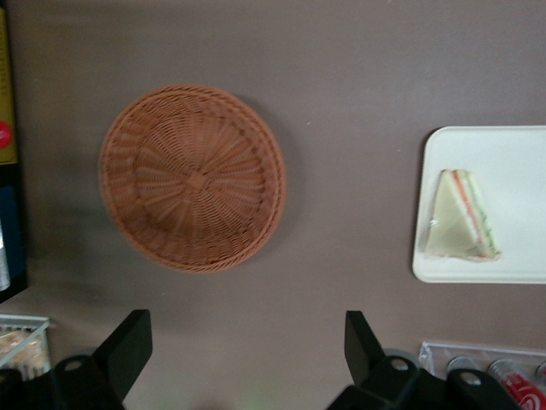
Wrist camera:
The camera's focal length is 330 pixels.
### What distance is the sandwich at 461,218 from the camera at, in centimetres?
50.0 centimetres

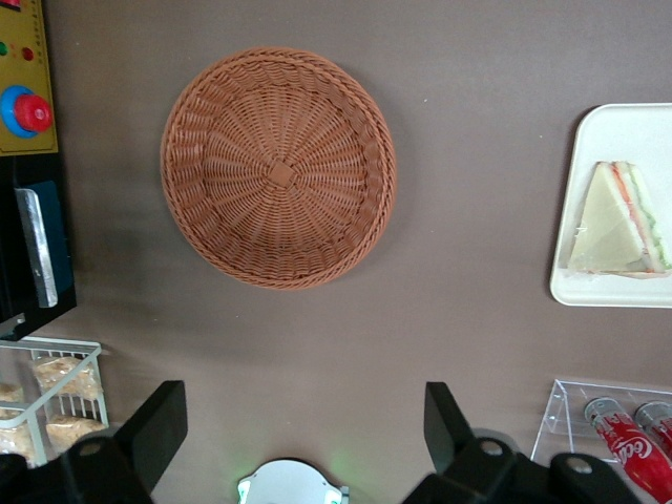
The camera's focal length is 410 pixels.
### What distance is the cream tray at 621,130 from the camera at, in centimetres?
49.3 centimetres

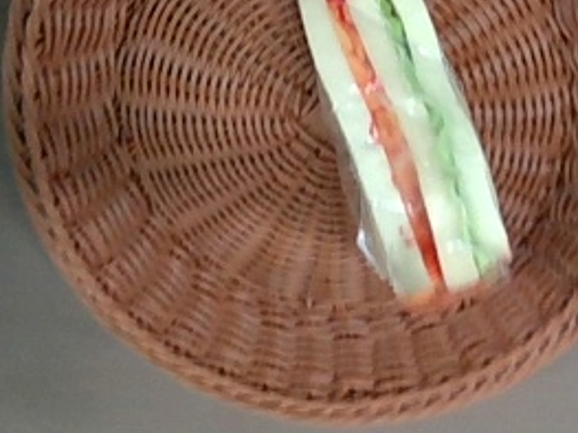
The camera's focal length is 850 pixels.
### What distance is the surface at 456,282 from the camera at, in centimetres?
30.8 centimetres

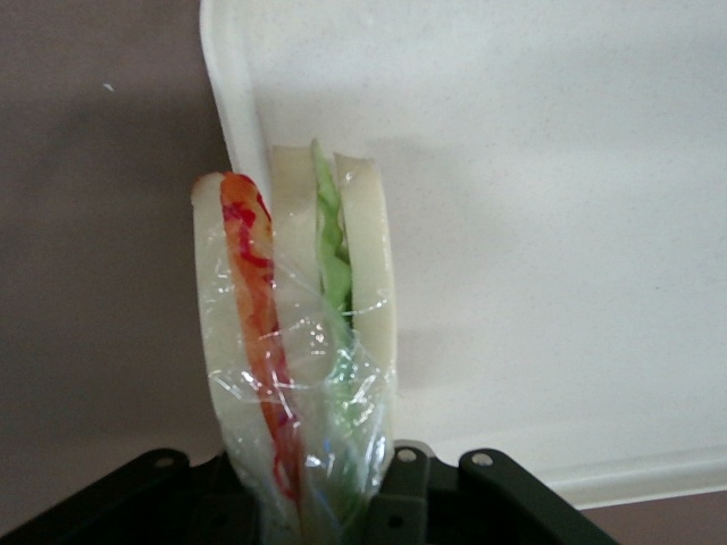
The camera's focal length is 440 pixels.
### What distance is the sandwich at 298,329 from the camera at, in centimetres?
10.4 centimetres

